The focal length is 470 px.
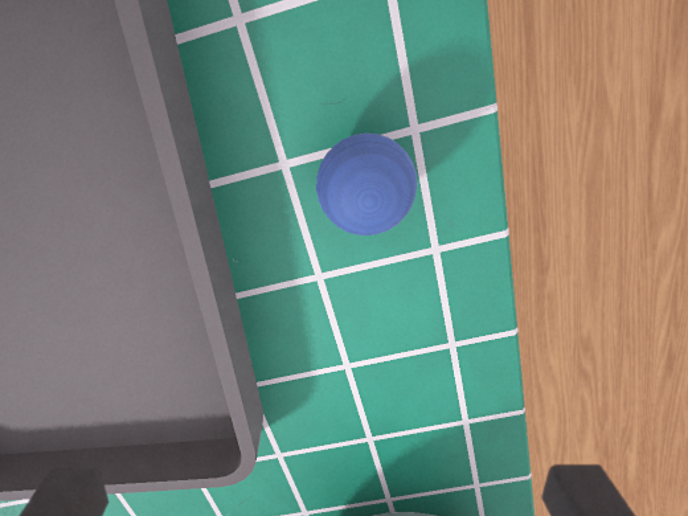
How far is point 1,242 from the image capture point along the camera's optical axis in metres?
0.213

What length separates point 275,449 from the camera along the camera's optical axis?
0.915ft

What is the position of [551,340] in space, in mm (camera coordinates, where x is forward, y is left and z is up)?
(1333, -582, -236)

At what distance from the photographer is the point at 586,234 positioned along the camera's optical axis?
1.193 metres

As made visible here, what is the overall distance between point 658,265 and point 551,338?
0.320 m

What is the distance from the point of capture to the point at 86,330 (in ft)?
0.770

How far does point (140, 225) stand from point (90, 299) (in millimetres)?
52

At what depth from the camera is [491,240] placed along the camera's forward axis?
221mm

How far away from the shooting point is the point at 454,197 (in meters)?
0.212

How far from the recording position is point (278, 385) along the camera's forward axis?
257mm

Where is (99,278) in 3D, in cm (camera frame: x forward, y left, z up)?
(22.2, 11.9, -1.0)

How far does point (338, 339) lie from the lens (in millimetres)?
244

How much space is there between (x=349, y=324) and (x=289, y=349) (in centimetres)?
3.6

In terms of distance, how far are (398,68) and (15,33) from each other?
14.8 centimetres
